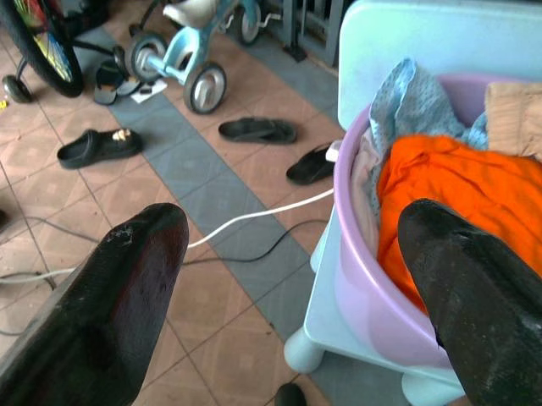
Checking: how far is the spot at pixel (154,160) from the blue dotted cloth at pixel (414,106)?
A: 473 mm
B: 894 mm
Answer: B: 894 mm
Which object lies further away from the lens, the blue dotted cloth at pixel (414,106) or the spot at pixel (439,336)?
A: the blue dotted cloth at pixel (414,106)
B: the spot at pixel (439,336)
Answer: A: the blue dotted cloth at pixel (414,106)
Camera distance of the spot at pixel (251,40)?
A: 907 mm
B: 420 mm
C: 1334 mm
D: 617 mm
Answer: C: 1334 mm
